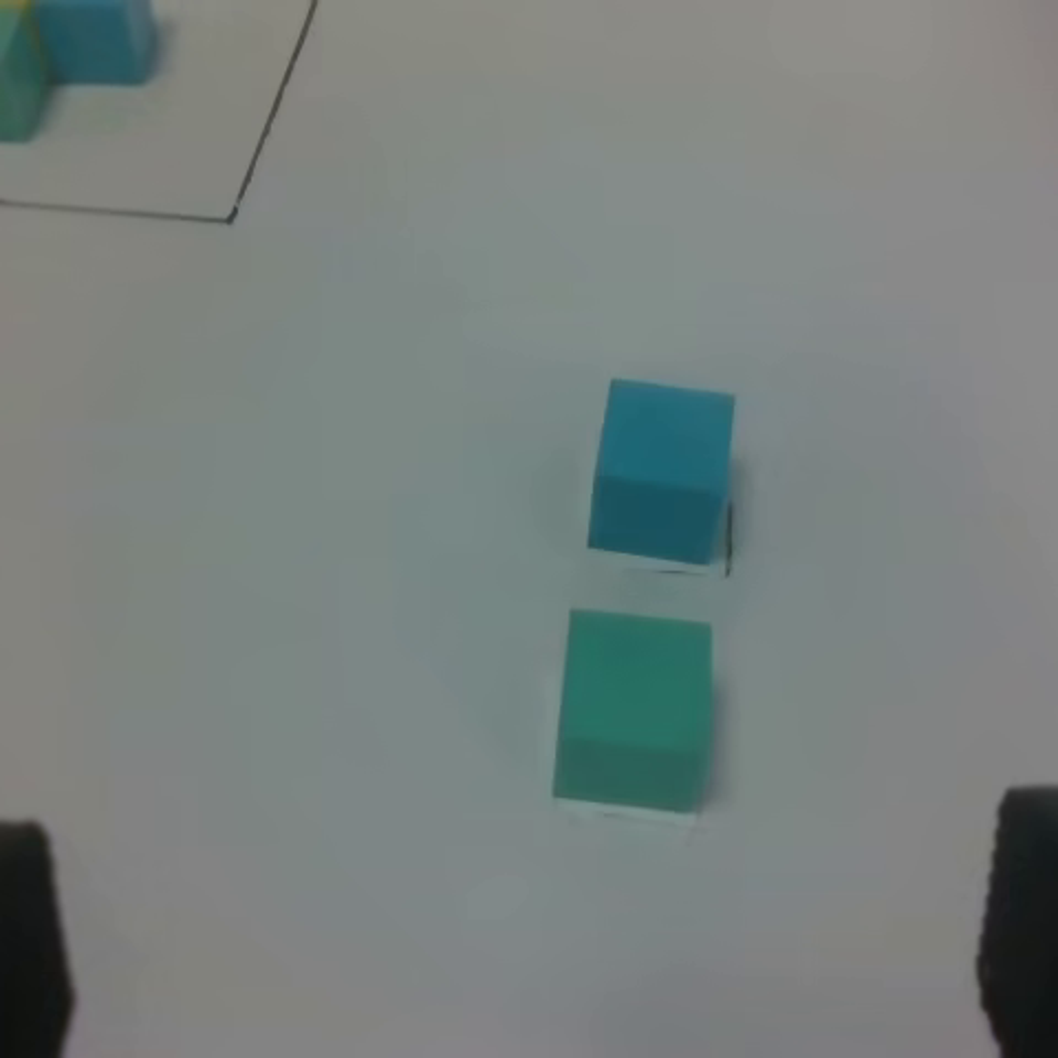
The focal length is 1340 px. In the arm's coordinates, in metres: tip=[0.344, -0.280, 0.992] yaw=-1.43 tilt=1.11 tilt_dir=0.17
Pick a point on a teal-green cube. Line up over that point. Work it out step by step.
Teal-green cube: pixel (638, 713)
Where the gripper would land: below the picture
Error right in the picture ≈ 0.042 m
Error up in the picture ≈ 0.142 m
Picture right, in the arm's axes = (cos(yaw), sin(yaw)) = (cos(-1.43), sin(-1.43)) = (0.140, -0.990)
Picture up, in the arm's axes = (-sin(yaw), cos(yaw)) = (0.990, 0.140)
Move = error right × picture right + error up × picture up = 0.042 × (0.140, -0.990) + 0.142 × (0.990, 0.140) = (0.146, -0.022) m
Target = tip + move = (0.344, -0.280) + (0.146, -0.022) = (0.490, -0.302) m
Distance to move = √(0.146² + (-0.022)²) = 0.148 m
Already lined up (within 0.02 m)? 0.148 ≥ 0.02, so no
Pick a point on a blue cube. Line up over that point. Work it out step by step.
Blue cube: pixel (662, 466)
Where the gripper would land: below the picture
Error right in the picture ≈ 0.058 m
Error up in the picture ≈ 0.228 m
Picture right, in the arm's axes = (cos(yaw), sin(yaw)) = (cos(-1.43), sin(-1.43)) = (0.140, -0.990)
Picture up, in the arm's axes = (-sin(yaw), cos(yaw)) = (0.990, 0.140)
Move = error right × picture right + error up × picture up = 0.058 × (0.140, -0.990) + 0.228 × (0.990, 0.140) = (0.234, -0.026) m
Target = tip + move = (0.344, -0.280) + (0.234, -0.026) = (0.578, -0.306) m
Distance to move = √(0.234² + (-0.026)²) = 0.235 m
Already lined up (within 0.02 m)? 0.235 ≥ 0.02, so no
